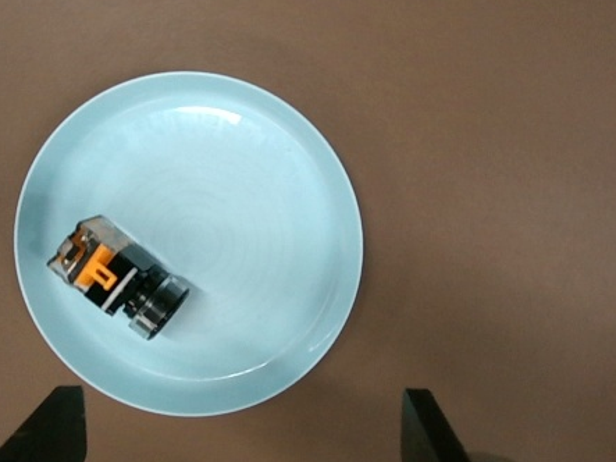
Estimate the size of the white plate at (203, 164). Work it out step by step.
Real size ≈ 18.6 cm
Opposite edges: (65, 120), (311, 366)
Size in pixels = √((311 − 65)² + (366 − 120)²) = 348 px
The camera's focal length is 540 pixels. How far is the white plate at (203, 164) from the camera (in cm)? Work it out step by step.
Depth = focal length × real size / size in pixels = 540 × 18.6 / 348 = 28.9 cm
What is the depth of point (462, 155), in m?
0.297
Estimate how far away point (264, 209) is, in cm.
29.9
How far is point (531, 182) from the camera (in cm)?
29.9
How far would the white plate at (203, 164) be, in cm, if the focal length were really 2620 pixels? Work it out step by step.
Depth = focal length × real size / size in pixels = 2620 × 18.6 / 348 = 140.0 cm
